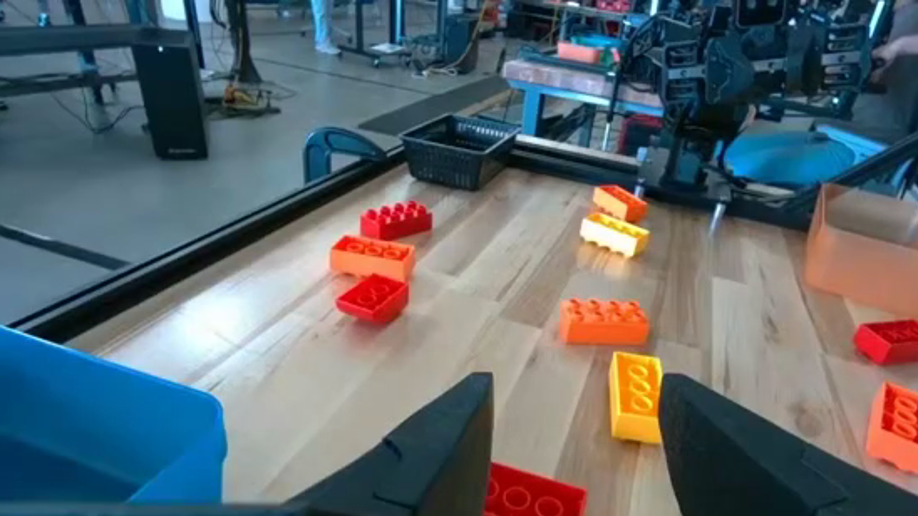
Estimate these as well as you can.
1. Claim one: the long orange block at (903, 409) sits left of the yellow-orange block at (635, 377). Claim two: the long orange block at (903, 409) sits right of the yellow-orange block at (635, 377). Which claim is true, the second claim or the first claim?
the second claim
2. Which sits closer to the frame's right border: the yellow-orange block at (635, 377) or the long orange block at (903, 409)?
the long orange block
3. Scanning the photo from top to bottom, which of the small red block at (374, 300) or the long orange block at (903, 409) would you reach last?
the long orange block
